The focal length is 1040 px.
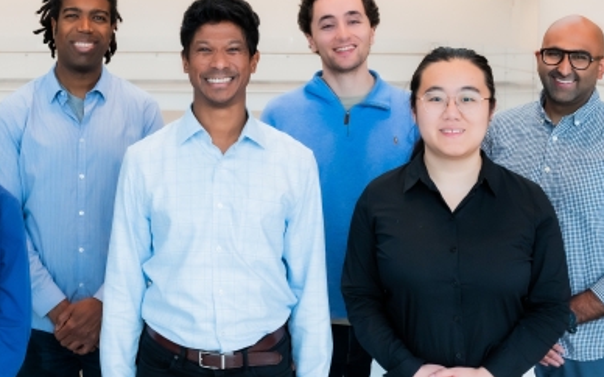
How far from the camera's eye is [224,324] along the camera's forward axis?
2471mm

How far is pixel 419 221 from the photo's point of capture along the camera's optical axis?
8.28 feet

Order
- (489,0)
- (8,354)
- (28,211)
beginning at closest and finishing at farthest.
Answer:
(8,354), (28,211), (489,0)

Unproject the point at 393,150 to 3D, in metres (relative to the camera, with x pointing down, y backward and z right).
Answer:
(-0.11, -3.03, 0.26)

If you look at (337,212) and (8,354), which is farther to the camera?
(337,212)

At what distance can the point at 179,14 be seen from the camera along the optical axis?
76.7 feet

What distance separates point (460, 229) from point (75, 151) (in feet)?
3.58

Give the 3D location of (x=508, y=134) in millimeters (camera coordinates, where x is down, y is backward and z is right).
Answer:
(-150, -3035, 577)

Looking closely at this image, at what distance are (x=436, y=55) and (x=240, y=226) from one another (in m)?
0.64

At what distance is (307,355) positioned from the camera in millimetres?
2589

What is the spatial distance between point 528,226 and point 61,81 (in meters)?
1.34

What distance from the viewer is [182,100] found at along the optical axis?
18662 millimetres

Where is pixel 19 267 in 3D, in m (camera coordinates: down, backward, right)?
(0.18, -2.36, -0.65)

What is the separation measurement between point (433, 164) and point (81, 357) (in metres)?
1.08

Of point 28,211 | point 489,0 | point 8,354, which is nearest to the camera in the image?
point 8,354

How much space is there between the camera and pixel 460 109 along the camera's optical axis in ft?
8.27

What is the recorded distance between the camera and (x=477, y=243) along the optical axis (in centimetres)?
250

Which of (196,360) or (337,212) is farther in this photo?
(337,212)

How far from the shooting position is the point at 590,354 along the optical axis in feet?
9.44

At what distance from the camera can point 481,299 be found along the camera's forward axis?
8.14 ft

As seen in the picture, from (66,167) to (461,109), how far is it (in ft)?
3.59

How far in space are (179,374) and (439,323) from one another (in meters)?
0.63

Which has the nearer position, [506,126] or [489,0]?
[506,126]
